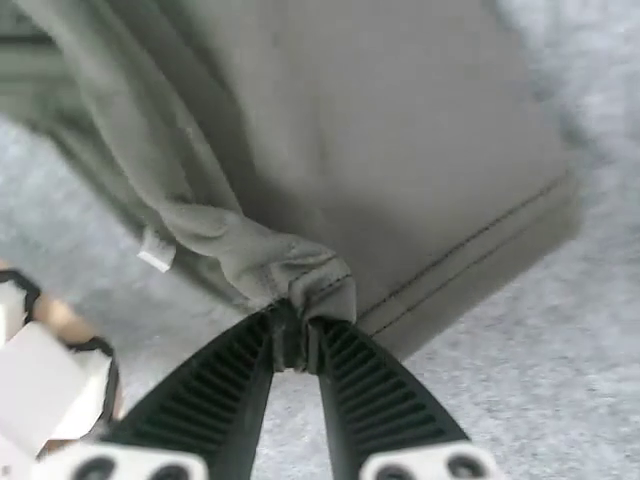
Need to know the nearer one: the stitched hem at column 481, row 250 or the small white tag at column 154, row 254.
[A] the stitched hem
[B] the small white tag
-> A
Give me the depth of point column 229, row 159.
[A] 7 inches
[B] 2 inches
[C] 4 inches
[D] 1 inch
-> A
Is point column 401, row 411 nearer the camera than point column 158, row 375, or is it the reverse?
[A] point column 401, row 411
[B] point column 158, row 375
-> A
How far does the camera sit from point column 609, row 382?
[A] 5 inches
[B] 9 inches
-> B
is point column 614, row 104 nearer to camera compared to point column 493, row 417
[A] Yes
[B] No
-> A
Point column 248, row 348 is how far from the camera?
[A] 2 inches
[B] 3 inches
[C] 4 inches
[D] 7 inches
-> C
